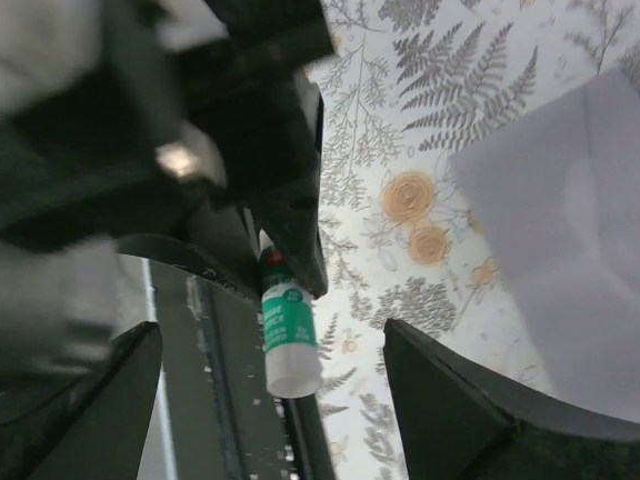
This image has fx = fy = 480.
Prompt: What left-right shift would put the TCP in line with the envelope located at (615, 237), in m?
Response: Right by 0.194 m.

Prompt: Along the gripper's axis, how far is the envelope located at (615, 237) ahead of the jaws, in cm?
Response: 10.7 cm.

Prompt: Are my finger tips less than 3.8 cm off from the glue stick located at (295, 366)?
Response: Yes.

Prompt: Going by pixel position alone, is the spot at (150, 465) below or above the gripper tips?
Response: Below.

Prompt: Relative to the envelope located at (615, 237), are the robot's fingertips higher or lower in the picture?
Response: Lower.

